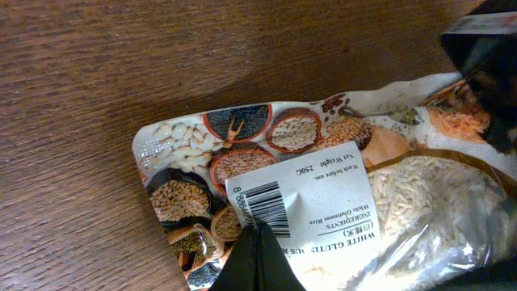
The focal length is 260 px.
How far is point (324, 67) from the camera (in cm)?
11.1
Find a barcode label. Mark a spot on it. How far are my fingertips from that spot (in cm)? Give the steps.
Where the fingertips would meet: at (257, 238), depth ≈ 9.5 cm
Barcode label: at (264, 199), depth ≈ 9.2 cm
Ahead = object depth − fingertip depth = 9.2 − 9.5 = -0.3 cm
Right of the fingertips ≈ 0.3 cm
Down from the fingertips ≈ -1.5 cm
Distance = √(ahead² + right² + down²) = √((-0.3)² + 0.3² + (-1.5)²) = 1.6 cm
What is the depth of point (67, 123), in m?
0.078
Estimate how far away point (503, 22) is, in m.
0.083
